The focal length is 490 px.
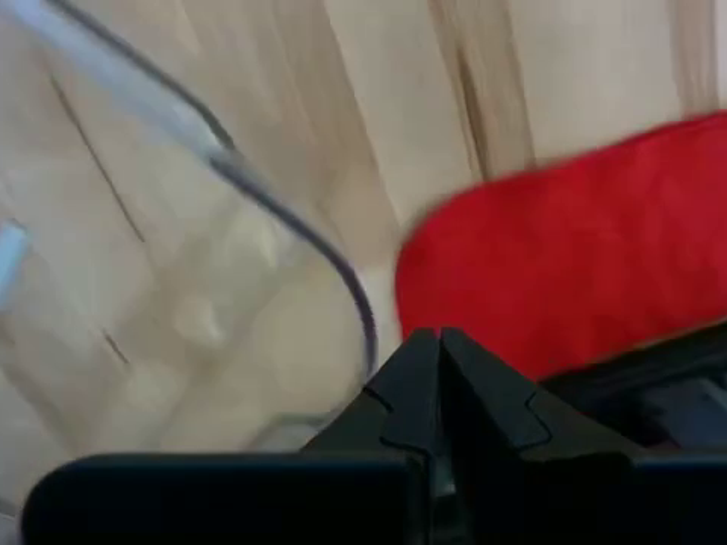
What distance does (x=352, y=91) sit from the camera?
17.2 cm

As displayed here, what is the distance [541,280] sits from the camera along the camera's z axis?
7.85 inches

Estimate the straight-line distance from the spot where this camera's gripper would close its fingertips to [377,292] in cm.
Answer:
9.7

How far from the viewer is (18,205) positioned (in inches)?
7.33

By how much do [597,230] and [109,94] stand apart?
185mm

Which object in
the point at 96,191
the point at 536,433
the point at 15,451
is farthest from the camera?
the point at 15,451

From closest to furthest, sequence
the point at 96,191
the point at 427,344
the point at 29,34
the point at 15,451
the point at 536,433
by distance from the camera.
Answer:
the point at 536,433
the point at 427,344
the point at 29,34
the point at 96,191
the point at 15,451

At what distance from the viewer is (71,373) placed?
217 mm

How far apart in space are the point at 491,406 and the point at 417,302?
0.133 metres

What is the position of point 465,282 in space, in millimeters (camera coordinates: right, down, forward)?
(42, 4, 199)

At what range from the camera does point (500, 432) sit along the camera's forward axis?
2.50 inches

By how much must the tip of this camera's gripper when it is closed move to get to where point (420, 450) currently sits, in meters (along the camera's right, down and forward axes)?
(-0.012, 0.004, -0.049)

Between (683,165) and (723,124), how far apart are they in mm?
20

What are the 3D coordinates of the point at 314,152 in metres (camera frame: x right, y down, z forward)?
(-0.017, -0.044, 0.180)

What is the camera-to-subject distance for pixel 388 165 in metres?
0.183

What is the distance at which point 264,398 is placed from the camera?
22.6 centimetres

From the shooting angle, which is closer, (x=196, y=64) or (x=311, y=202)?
(x=196, y=64)

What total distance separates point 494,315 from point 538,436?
5.88 inches

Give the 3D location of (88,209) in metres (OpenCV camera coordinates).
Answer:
(-0.100, -0.023, 0.187)

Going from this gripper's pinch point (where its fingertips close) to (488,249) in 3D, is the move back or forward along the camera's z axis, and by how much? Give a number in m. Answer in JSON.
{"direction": "forward", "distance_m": 0.085}

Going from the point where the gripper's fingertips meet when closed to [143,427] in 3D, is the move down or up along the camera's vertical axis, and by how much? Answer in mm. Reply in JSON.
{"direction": "down", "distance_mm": 52}

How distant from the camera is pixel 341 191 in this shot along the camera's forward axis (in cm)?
18.7

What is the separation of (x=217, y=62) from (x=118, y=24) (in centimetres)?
3.2

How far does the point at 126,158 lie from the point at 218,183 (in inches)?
1.27

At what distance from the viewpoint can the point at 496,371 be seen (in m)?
0.081

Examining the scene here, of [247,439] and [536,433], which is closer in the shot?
[536,433]
